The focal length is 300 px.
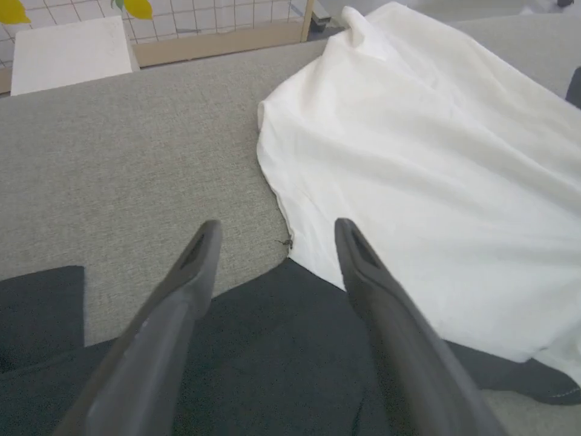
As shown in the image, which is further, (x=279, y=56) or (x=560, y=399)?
(x=279, y=56)

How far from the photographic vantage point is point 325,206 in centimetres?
21.2

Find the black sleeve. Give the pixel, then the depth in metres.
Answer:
(269, 339), 0.173 metres

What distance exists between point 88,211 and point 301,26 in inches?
32.02

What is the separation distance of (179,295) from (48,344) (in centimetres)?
13.6

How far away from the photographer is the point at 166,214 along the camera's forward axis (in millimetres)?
197

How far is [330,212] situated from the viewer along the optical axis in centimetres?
21.0

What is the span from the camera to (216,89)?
25.8 cm

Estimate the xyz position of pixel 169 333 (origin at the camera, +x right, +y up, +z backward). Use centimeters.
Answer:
(-2.9, -2.8, -7.0)

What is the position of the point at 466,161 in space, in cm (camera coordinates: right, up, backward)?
(14.1, 4.5, -24.5)

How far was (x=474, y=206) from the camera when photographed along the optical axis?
226 mm

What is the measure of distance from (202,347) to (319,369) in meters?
0.067

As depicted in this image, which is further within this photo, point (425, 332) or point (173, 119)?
point (173, 119)

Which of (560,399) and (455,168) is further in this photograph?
(455,168)

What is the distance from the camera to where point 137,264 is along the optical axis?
0.590 ft

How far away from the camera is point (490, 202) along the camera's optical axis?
230 millimetres

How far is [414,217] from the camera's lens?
0.218 meters

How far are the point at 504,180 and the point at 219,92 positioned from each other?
9.70 inches
